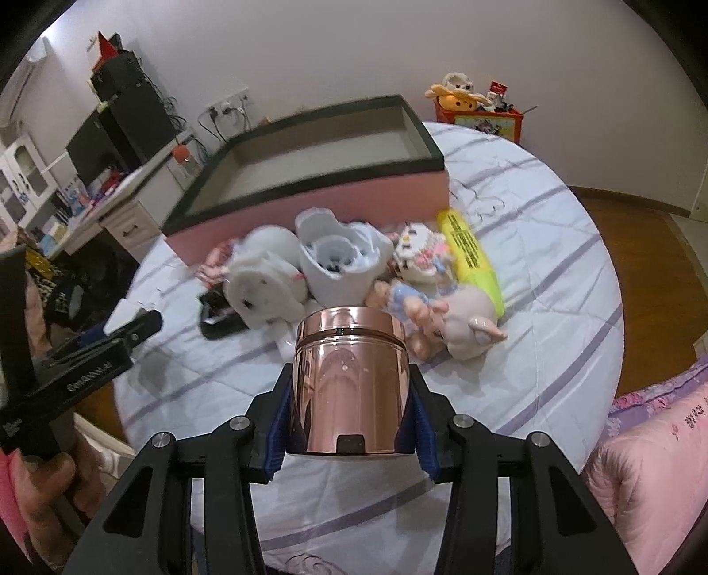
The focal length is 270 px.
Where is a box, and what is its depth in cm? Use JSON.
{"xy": [298, 166], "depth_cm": 33.5}
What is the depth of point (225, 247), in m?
0.24
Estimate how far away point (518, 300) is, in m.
0.16
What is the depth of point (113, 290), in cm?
122.9
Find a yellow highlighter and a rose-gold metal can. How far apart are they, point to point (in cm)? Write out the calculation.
Yellow highlighter: at (473, 268), depth ≈ 17.0 cm
Rose-gold metal can: at (350, 370), depth ≈ 8.9 cm
Difference across the image ≈ 9.5 cm
Depth difference = 17.0 - 8.9 = 8.1 cm
Total distance = √(difference across the image² + depth difference²) = √(9.5² + 8.1²) = 12.5 cm
